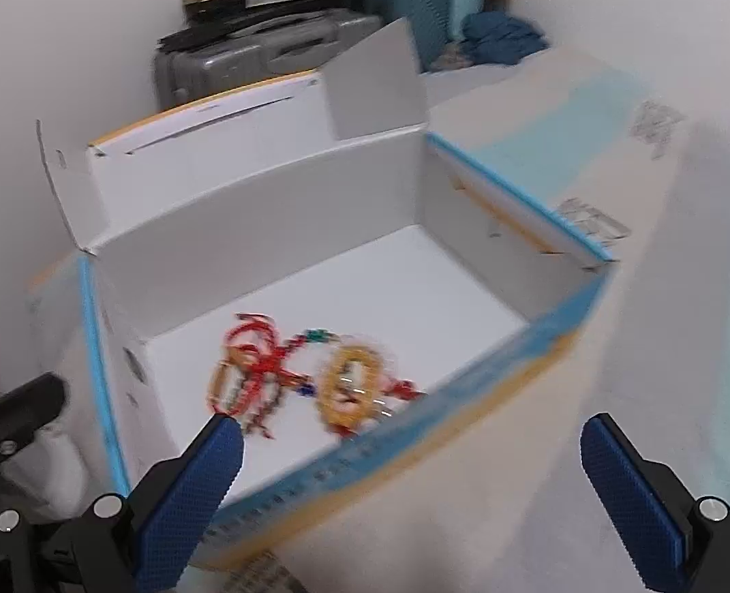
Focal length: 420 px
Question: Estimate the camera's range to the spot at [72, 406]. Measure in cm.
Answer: Approx. 34.1 cm

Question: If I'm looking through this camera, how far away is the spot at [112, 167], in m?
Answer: Approx. 0.454 m

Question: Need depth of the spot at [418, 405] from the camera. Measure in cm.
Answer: Approx. 20.4 cm

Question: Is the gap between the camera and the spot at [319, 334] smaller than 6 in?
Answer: No

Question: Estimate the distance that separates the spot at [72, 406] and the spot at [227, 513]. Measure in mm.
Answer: Approx. 292 mm

